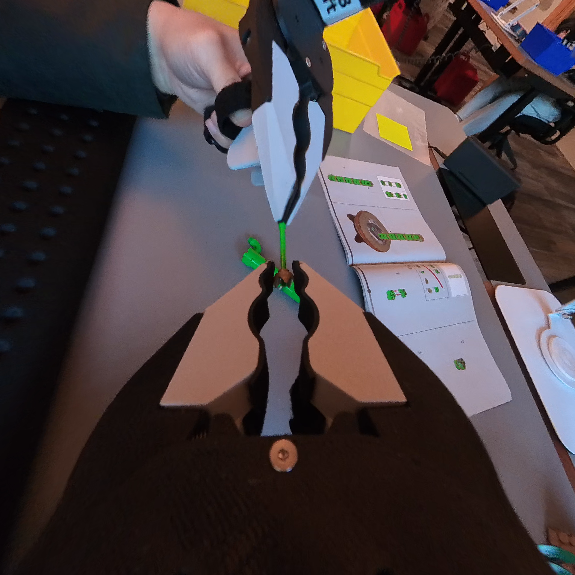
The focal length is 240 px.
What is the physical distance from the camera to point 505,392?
29.8cm

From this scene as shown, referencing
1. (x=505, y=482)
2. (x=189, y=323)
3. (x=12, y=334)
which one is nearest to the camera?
(x=189, y=323)

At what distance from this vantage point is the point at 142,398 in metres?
0.065

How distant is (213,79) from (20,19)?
0.157m

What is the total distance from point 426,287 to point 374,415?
0.294m

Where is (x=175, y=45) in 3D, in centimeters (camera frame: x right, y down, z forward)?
(-8.4, -18.2, 18.1)

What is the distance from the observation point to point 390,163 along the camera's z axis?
0.432 metres

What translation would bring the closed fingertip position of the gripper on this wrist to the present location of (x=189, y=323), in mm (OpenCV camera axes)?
(-35, 27, -62)

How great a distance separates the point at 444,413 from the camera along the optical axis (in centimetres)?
6.2

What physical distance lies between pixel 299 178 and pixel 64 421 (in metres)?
0.224

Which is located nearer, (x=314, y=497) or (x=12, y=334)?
(x=314, y=497)

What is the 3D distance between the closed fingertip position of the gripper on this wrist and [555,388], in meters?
0.431

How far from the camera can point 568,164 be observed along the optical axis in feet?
11.215

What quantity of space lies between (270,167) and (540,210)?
346.3 cm

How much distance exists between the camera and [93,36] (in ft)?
0.627

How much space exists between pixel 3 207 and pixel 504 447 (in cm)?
51.6

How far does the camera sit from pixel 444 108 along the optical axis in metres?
0.632

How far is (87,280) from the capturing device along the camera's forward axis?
0.197 metres

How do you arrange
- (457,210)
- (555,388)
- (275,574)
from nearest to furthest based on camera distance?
(275,574) < (555,388) < (457,210)

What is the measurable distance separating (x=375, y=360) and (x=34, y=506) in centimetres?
21.5

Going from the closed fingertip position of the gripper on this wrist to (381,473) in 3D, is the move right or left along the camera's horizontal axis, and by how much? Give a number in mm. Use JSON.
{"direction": "right", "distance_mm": 20}

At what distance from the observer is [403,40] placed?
2826mm

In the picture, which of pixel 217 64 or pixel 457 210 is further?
pixel 457 210

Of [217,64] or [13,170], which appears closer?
[217,64]

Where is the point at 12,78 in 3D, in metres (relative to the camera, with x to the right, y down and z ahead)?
(-0.232, -0.176, 0.204)

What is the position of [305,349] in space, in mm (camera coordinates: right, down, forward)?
(6, 21, 80)

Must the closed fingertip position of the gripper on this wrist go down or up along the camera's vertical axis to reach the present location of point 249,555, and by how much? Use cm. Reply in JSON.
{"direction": "down", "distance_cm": 5.6}
